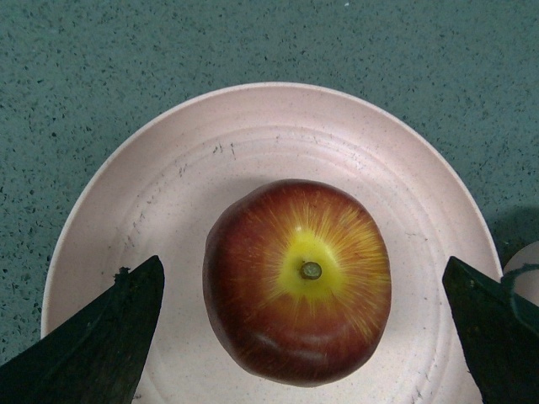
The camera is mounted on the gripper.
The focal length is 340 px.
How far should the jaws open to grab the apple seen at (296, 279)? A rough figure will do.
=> 7 centimetres
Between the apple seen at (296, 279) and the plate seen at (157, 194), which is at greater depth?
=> the plate
